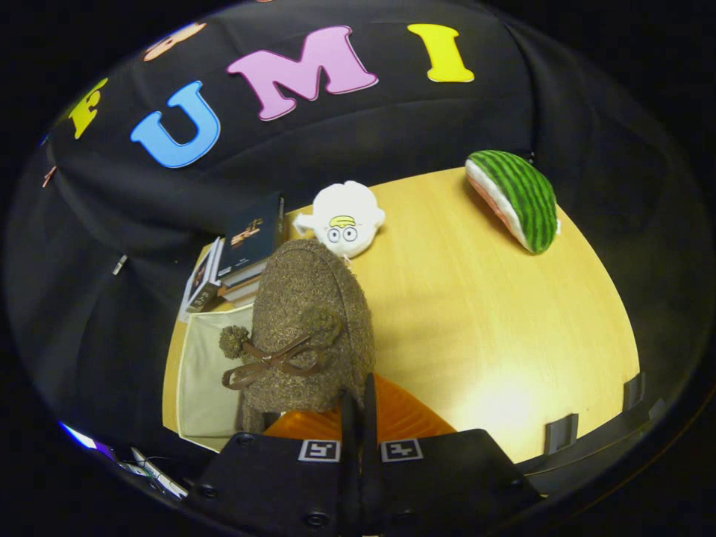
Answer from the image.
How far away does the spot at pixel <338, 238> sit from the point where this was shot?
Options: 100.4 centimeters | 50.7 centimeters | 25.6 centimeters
50.7 centimeters
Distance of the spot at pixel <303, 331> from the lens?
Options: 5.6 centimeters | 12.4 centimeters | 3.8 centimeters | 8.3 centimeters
12.4 centimeters
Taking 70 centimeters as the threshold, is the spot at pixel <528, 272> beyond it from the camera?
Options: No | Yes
No
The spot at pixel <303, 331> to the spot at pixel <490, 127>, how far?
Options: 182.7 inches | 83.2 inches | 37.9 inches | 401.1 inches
37.9 inches
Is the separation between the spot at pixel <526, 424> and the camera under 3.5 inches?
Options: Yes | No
No
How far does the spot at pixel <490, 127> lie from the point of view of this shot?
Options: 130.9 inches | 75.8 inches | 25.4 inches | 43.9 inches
25.4 inches
